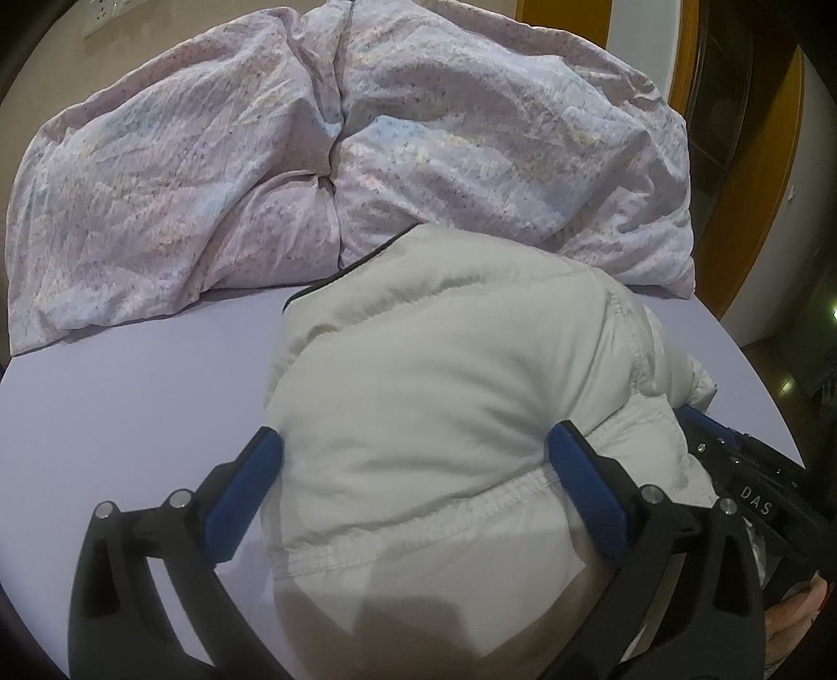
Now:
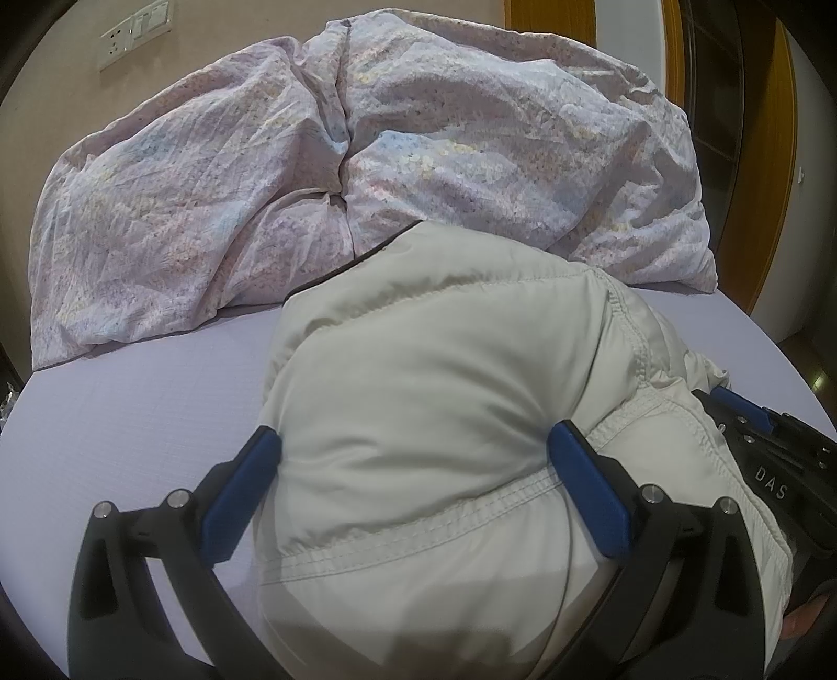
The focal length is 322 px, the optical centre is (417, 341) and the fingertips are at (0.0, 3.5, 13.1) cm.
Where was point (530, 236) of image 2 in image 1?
[517, 234]
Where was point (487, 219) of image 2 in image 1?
[477, 216]
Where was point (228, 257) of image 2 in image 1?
[212, 241]
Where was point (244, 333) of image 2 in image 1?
[229, 319]
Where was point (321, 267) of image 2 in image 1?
[308, 254]
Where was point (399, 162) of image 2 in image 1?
[394, 152]
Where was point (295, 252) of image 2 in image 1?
[282, 238]
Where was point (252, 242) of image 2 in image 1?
[238, 227]
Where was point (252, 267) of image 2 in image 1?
[238, 253]
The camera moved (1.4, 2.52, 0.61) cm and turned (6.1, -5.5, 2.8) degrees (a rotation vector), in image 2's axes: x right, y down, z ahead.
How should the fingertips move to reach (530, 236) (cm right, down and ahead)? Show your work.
Match in image 1: (517, 234)
Lens distortion: small
With the camera's turn undone = (517, 234) rotated by (-6.1, 5.5, -2.8) degrees = (544, 263)
Disparity in y = 263 - 236 = 27 px
Pixels from centre = 263 - 341 = -78 px
Depth = (focal length * move down - pixels from centre * move ahead) / disparity = (322 * 2.52 - (-78) * 0.61) / 27 = (811.44 - (-47.58)) / 27 = 859.02 / 27 = 31.8 cm
Right of the camera ~ 12.2 cm
Down from the camera ~ -11.4 cm
From the fingertips = (right, down, depth) - fingertips = (12.2, -11.4, 31.8) - (0.0, 3.5, 13.1) = (12.2, -14.9, 18.7) cm
Between the fingers? no
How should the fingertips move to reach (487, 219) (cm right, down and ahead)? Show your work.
Match in image 1: (477, 216)
Lens distortion: small
With the camera's turn undone = (477, 216) rotated by (-6.1, 5.5, -2.8) degrees = (502, 248)
Disparity in y = 248 - 219 = 29 px
Pixels from centre = 248 - 341 = -93 px
Depth = (focal length * move down - pixels from centre * move ahead) / disparity = (322 * 2.52 - (-93) * 0.61) / 29 = (811.44 - (-56.73)) / 29 = 868.17 / 29 = 29.9 cm
Right of the camera ~ 7.0 cm
Down from the camera ~ -12.2 cm
From the fingertips = (right, down, depth) - fingertips = (7.0, -12.2, 29.9) - (0.0, 3.5, 13.1) = (7.0, -15.7, 16.8) cm
Between the fingers? no
